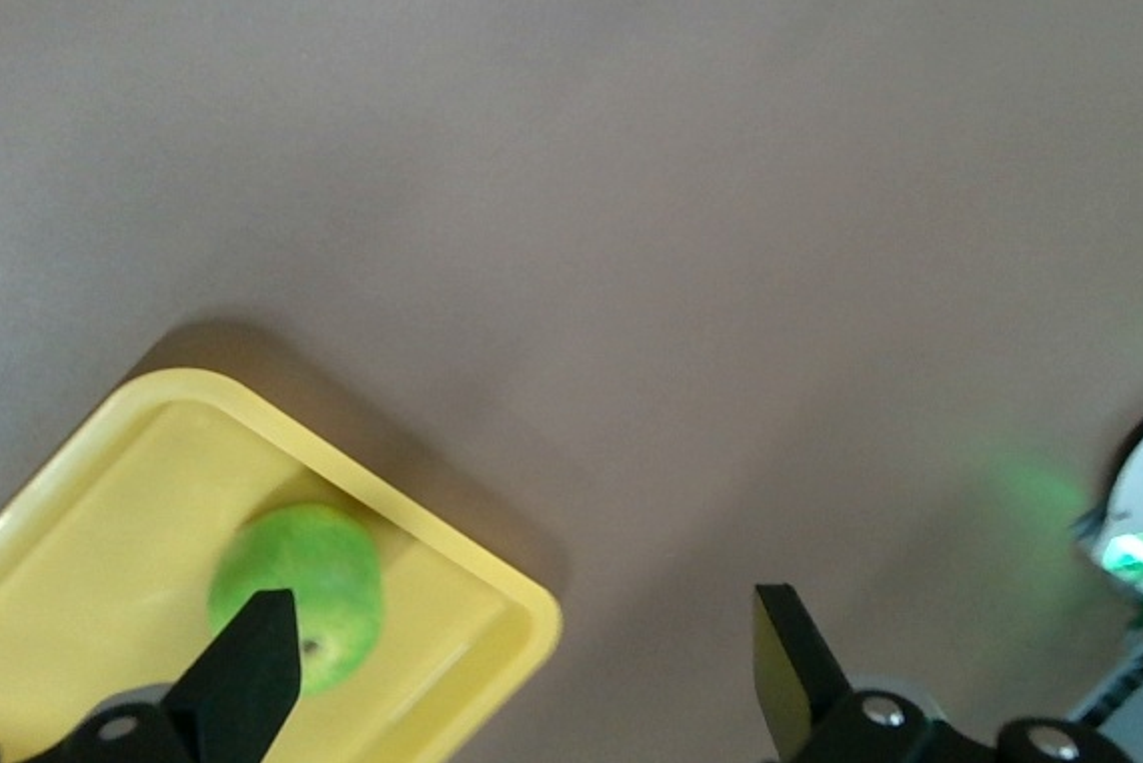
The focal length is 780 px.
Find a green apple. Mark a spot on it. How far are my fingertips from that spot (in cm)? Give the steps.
Where the fingertips would meet: pixel (526, 601), depth ≈ 16.4 cm
Green apple: pixel (303, 547), depth ≈ 34.2 cm
Forward = object depth - fingertip depth = 34.2 - 16.4 = 17.8 cm
Right of the fingertips ≈ -11.1 cm
Down from the fingertips ≈ 4.1 cm
Straight-line distance = √(forward² + right² + down²) = √(17.8² + (-11.1)² + 4.1²) = 21.4 cm
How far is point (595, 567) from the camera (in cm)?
46.0
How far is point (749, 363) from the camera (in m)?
0.44
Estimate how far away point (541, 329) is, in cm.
39.3
